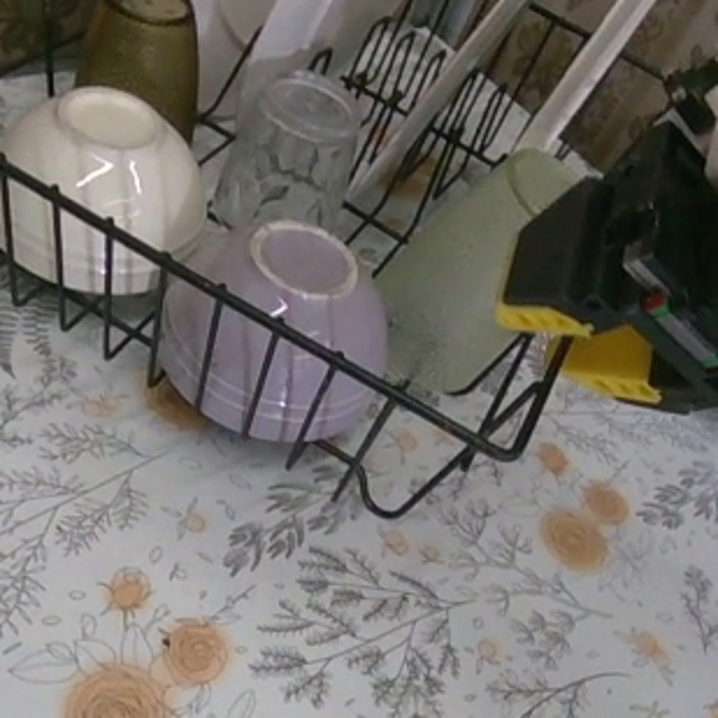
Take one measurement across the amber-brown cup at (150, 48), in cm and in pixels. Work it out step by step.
True size ≈ 6.0 cm
Edges: (94, 20), (198, 72)
Size in the image = √((198 - 94)² + (72 - 20)²) = 116 px
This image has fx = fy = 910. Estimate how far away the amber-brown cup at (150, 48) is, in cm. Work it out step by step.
Depth = focal length × true size / size in the image = 910 × 6.0 / 116 = 47.1 cm
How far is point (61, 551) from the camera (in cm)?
38.4
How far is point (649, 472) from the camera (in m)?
0.543
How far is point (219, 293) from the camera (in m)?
0.369
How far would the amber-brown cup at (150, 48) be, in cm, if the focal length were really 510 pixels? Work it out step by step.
Depth = focal length × true size / size in the image = 510 × 6.0 / 116 = 26.4 cm
